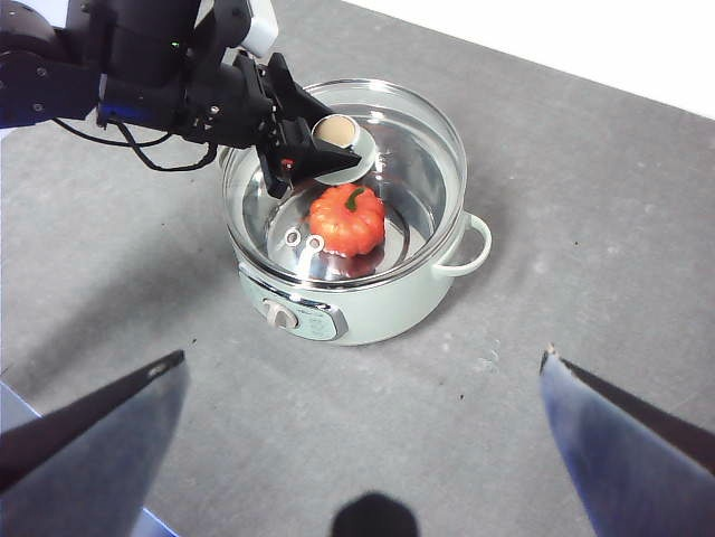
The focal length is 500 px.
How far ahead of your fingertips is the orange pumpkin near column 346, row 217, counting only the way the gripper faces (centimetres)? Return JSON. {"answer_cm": 37.8}
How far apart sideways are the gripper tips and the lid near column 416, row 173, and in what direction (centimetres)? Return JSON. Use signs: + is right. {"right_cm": 5.5}
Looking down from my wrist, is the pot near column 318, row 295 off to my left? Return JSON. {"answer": true}
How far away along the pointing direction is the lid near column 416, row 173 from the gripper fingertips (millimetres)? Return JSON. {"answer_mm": 425}
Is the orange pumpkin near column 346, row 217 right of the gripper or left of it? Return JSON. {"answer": "left"}
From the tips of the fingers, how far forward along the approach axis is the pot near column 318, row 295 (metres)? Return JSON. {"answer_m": 0.291}
